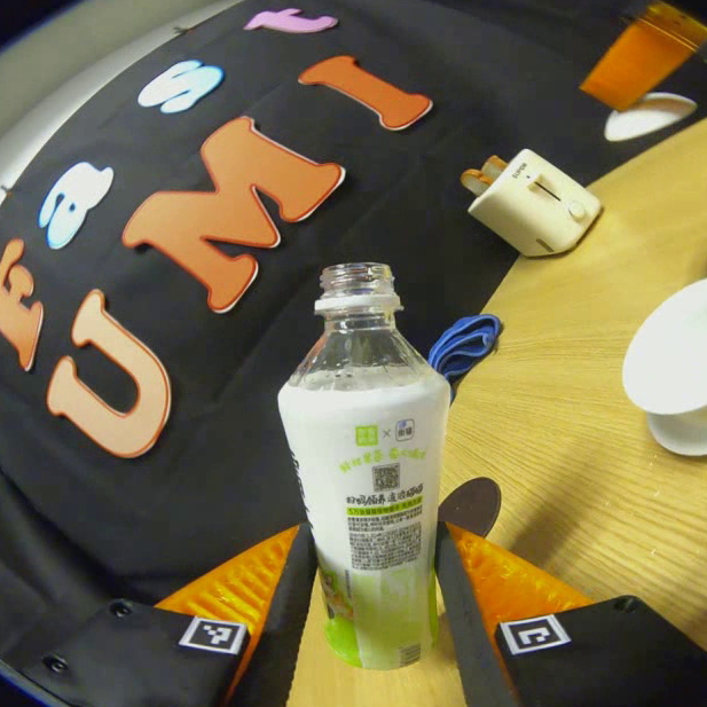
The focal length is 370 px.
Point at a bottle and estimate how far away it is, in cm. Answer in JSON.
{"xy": [363, 395], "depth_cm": 9.9}
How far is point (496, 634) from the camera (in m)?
0.066
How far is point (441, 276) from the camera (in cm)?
61.6
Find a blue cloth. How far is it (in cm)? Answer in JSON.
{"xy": [465, 344], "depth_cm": 51.2}
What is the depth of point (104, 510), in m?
0.593
